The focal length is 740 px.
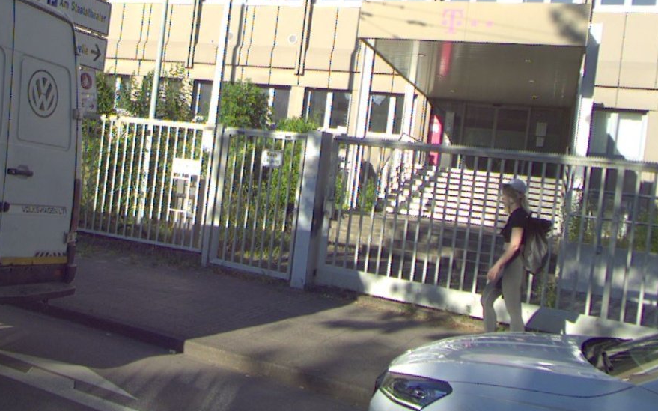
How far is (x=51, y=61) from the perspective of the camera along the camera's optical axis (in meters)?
5.30

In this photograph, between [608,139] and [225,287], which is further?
[608,139]

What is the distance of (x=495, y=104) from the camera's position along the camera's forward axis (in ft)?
86.5

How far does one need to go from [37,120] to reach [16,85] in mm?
326

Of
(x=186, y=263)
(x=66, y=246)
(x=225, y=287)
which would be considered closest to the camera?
(x=66, y=246)

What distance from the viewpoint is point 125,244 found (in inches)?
426

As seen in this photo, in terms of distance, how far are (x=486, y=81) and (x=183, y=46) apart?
12976 mm

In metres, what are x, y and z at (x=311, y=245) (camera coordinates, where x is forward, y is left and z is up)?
(9.72, 0.26, -0.49)

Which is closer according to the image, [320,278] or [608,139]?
[320,278]

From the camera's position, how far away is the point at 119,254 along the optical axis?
34.4 feet

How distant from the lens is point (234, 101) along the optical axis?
24931 mm

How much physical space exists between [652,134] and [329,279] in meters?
18.3

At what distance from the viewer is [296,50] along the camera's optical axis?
91.7ft

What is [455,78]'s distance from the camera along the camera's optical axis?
21831 millimetres

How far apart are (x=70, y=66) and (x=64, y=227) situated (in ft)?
4.03

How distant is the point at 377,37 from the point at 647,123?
11918 millimetres

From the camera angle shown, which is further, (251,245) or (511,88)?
(511,88)

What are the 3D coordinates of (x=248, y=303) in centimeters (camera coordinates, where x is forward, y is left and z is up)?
(851, 95, -109)

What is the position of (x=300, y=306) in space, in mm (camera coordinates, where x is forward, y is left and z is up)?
(8776, 363, -1136)

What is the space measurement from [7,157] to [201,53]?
981 inches

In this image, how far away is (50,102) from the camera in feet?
17.4

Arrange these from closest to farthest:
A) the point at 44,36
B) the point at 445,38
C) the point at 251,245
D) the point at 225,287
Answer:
the point at 44,36 → the point at 225,287 → the point at 251,245 → the point at 445,38

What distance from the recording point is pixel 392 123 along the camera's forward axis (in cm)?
2739
